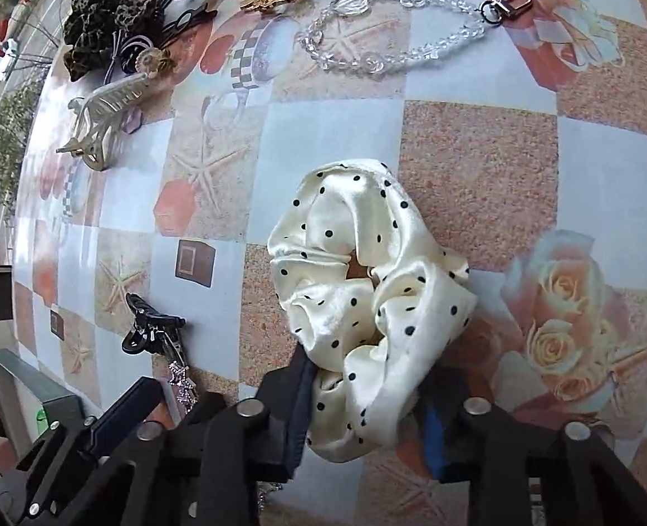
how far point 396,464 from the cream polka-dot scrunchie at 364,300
0.084 meters
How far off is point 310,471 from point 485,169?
0.154 meters
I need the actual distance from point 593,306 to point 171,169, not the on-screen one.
0.212 meters
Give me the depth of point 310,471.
0.143 meters
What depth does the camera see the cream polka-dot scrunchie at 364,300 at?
0.101 meters
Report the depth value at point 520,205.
0.112 meters
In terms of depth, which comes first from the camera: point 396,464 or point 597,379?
point 597,379
